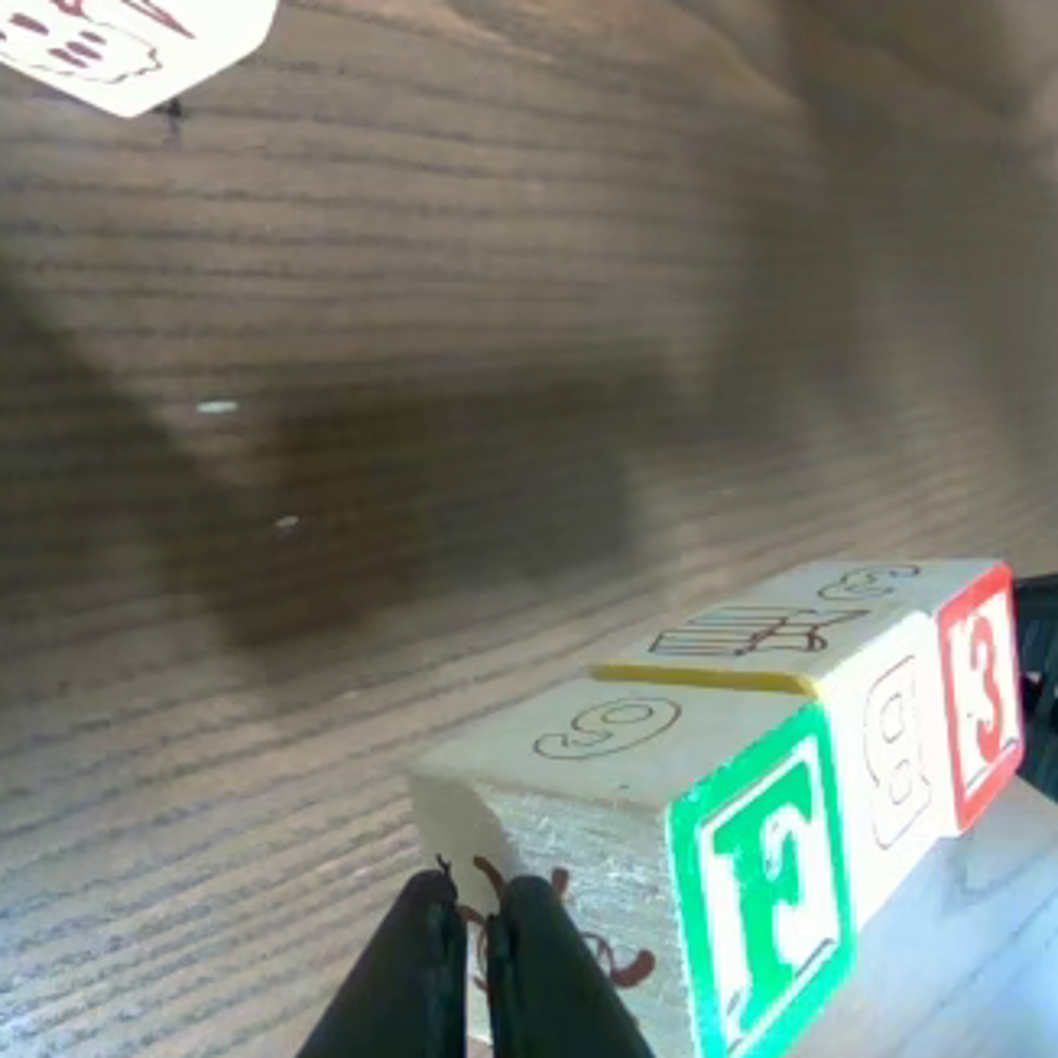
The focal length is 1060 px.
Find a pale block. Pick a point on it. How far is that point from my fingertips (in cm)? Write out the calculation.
Where the fingertips would meet: pixel (472, 930), depth ≈ 9.5 cm
Pale block: pixel (644, 793), depth ≈ 8.7 cm
Ahead = object depth - fingertip depth = 8.7 - 9.5 = -0.8 cm
Right of the fingertips ≈ 1.4 cm
Down from the fingertips ≈ -1.4 cm
Total distance = sqrt(ahead^2 + right^2 + down^2) = sqrt((-0.8)^2 + 1.4^2 + (-1.4)^2) = 2.1 cm
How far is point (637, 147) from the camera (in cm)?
19.0
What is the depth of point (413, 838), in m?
0.159
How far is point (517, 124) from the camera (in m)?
0.168
